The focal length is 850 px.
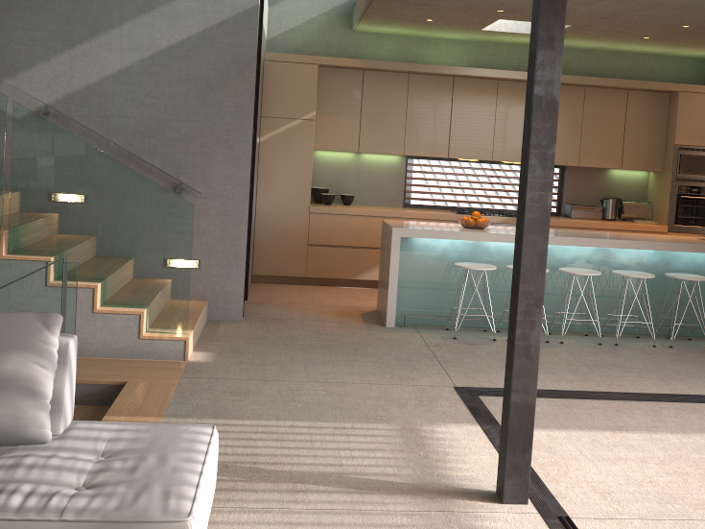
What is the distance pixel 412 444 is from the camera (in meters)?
4.70

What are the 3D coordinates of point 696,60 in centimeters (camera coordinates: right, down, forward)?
(426, -252, 1022)

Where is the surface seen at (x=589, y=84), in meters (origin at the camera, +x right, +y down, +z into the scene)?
(2.72, -2.07, 9.54)

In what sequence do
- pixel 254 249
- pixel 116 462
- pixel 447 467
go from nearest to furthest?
pixel 116 462
pixel 447 467
pixel 254 249

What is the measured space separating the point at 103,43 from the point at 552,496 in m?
5.24

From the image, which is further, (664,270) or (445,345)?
(664,270)

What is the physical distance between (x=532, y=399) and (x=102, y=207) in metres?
3.49

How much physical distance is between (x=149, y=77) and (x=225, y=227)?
1437 mm

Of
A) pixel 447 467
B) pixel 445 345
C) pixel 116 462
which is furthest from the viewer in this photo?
pixel 445 345

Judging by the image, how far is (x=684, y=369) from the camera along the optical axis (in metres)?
6.76

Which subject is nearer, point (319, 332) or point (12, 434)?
point (12, 434)

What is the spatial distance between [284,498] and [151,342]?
251cm

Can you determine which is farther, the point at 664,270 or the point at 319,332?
the point at 664,270

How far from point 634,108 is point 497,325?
145 inches

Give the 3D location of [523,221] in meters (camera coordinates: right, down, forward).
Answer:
(0.77, -0.20, 3.80)

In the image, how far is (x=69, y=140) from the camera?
594cm

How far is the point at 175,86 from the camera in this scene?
7221mm

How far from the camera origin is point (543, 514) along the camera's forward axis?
3889 mm

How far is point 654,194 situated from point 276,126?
4.66 m

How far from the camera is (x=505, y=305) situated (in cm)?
768

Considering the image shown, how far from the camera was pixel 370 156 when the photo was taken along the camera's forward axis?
1009cm

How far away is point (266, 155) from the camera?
938cm

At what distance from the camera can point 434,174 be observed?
33.9 ft
